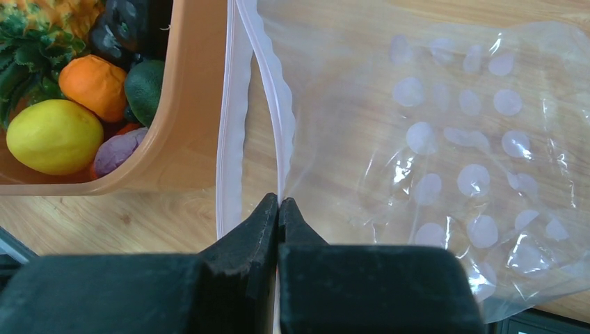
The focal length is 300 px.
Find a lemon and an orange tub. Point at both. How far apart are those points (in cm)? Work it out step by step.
Lemon: pixel (54, 133), depth ≈ 28.7 cm
Orange tub: pixel (170, 163), depth ≈ 24.7 cm
Difference across the image ≈ 13.3 cm
Depth difference = 28.7 − 24.7 = 4.0 cm
Total distance = √(difference across the image² + depth difference²) = √(13.3² + 4.0²) = 13.9 cm
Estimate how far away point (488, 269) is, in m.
0.28
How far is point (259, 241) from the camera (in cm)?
8.8
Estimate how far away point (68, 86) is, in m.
0.30
